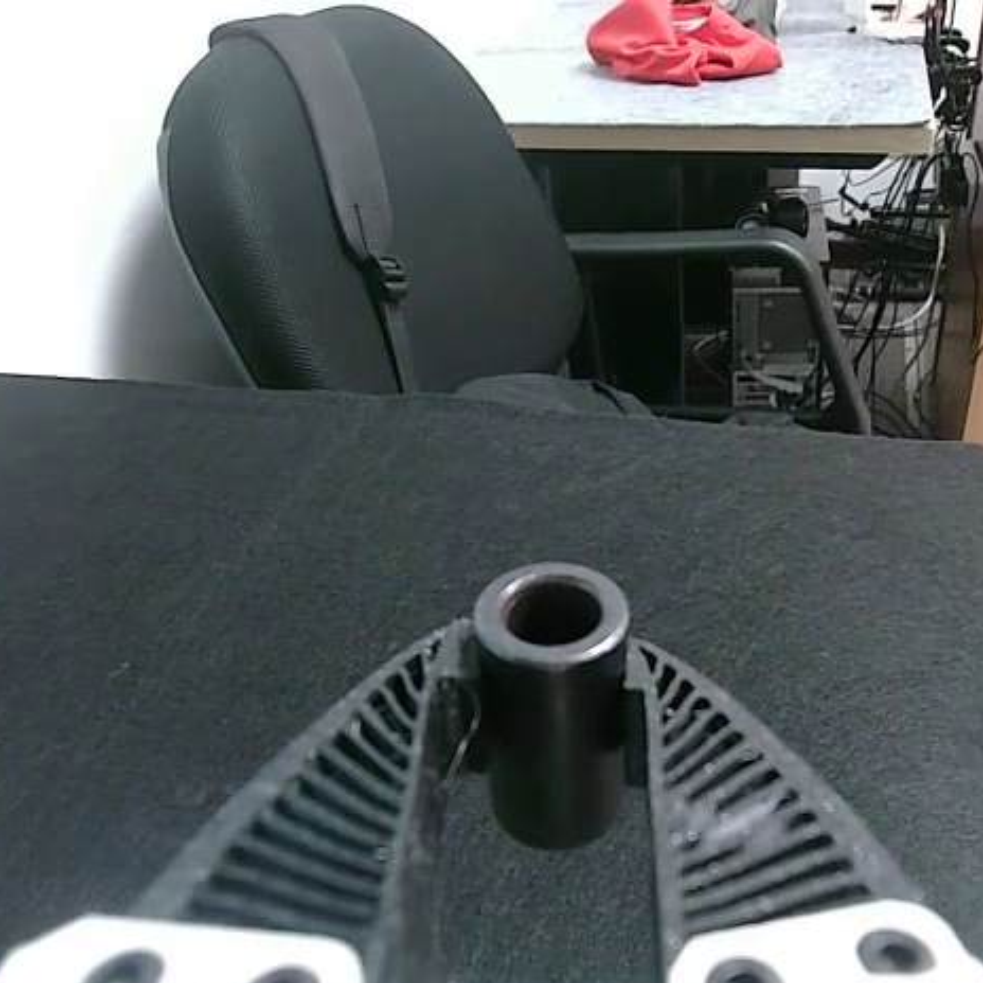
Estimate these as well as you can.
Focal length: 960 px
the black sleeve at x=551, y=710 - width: 18 mm
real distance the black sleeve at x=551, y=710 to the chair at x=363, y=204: 721 mm
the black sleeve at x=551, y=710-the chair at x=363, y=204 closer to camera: the black sleeve
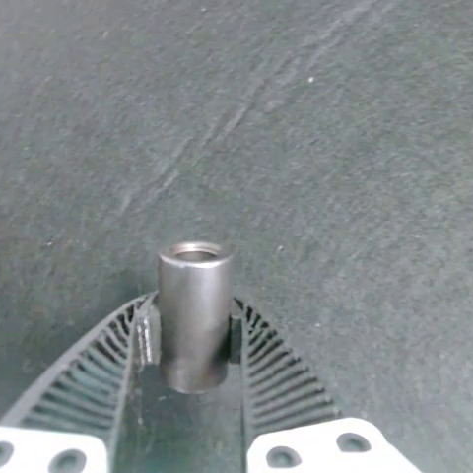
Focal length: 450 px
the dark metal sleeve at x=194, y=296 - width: 18 mm
